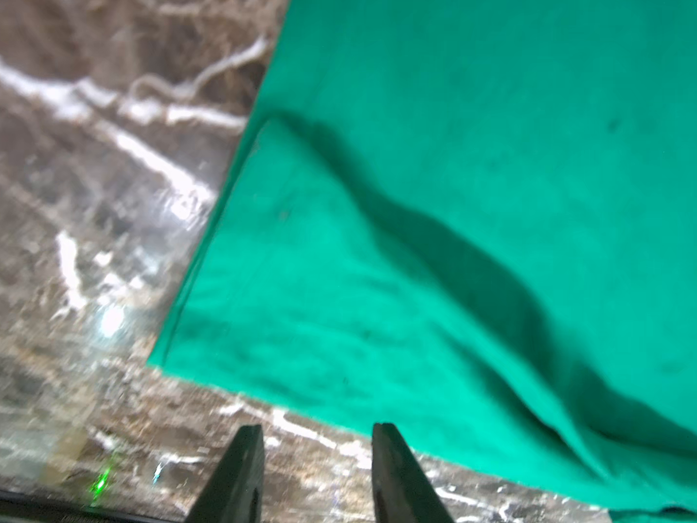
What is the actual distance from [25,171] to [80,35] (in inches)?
2.03

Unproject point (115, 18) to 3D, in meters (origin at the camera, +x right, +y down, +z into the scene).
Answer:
(-0.064, -0.063, 0.083)

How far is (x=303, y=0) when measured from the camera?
0.09m

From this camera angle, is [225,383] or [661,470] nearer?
[225,383]

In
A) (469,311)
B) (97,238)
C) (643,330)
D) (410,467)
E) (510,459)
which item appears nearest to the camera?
(410,467)

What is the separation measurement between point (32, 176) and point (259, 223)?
0.08 metres

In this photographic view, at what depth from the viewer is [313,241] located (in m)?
0.12

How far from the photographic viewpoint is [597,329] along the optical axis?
16.5 cm

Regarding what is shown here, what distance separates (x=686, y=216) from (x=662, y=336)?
2.57 inches

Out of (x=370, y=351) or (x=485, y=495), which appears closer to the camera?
(x=370, y=351)

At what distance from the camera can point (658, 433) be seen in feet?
0.73

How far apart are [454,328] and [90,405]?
0.21 metres

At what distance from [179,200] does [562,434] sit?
0.22m

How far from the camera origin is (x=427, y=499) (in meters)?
0.07

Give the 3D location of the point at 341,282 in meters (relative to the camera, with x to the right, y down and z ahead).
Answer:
(-0.004, 0.008, 0.139)

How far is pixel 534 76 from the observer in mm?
102

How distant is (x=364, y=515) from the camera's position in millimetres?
293

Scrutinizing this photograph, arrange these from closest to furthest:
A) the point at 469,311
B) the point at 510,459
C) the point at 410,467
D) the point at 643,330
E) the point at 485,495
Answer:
the point at 410,467, the point at 469,311, the point at 643,330, the point at 510,459, the point at 485,495

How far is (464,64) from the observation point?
3.87 inches

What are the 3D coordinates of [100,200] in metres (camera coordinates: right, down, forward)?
(-0.091, -0.021, 0.111)

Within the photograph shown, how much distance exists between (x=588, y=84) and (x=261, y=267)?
12.1 cm

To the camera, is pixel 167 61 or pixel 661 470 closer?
pixel 167 61

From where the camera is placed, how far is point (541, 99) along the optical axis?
10.6 centimetres
